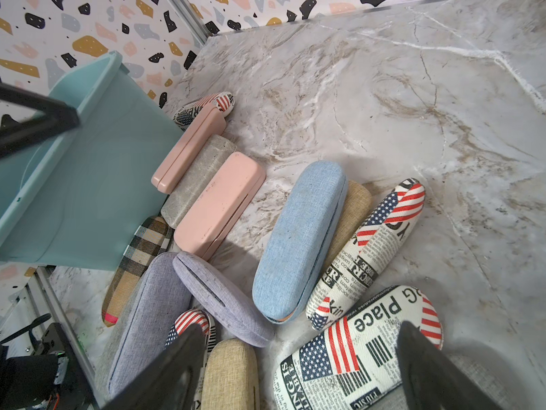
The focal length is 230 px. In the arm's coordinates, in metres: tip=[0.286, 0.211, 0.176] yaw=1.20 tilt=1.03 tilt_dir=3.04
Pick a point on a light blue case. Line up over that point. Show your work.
Light blue case: pixel (306, 225)
Going straight down, the gripper lands at: (360, 339)
Offset right in the picture ≈ -0.033 m
Offset up in the picture ≈ 0.089 m
Picture right, in the arm's axes = (cos(yaw), sin(yaw)) = (cos(1.20), sin(1.20)) = (0.362, 0.932)
Picture up, in the arm's axes = (-sin(yaw), cos(yaw)) = (-0.932, 0.362)
Move = offset right · picture right + offset up · picture up = -0.033 · (0.362, 0.932) + 0.089 · (-0.932, 0.362) = (-0.095, 0.001) m
New position = tip + move = (0.286, 0.211) + (-0.095, 0.001) = (0.191, 0.212) m
Length of the move = √((-0.095)² + 0.001²) = 0.095 m
Lined up before moving (within 0.02 m)? 0.095 ≥ 0.02, so no
